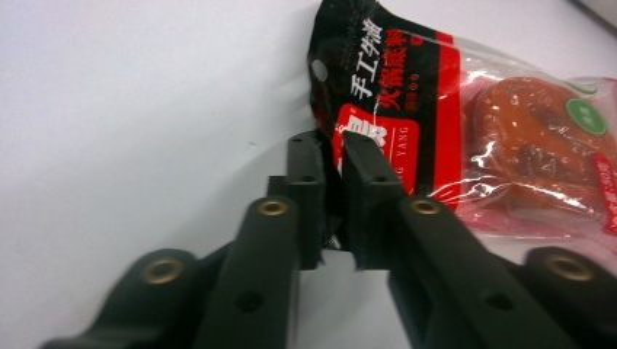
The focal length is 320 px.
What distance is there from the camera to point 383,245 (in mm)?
79

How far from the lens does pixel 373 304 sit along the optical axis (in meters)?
0.098

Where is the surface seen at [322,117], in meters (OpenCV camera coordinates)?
(0.005, -0.021, 0.114)

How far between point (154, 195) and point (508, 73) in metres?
0.149

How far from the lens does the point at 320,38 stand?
0.124 meters

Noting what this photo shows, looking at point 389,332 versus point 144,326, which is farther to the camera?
point 389,332

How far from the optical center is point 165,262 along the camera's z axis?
0.061 meters

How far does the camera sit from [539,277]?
0.183 feet

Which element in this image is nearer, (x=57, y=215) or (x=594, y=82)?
(x=57, y=215)

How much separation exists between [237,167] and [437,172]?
6.7 centimetres

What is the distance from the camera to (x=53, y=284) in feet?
0.278

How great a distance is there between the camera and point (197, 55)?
0.415 feet

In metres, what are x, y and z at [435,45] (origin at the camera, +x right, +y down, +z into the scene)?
(0.057, -0.058, 0.141)

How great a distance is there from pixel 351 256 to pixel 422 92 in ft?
0.234

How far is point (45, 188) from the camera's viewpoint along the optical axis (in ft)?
0.310

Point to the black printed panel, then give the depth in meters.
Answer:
(379, 80), 0.127 meters

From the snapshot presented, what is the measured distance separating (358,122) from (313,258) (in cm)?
5.7

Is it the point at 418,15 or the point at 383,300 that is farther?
the point at 418,15
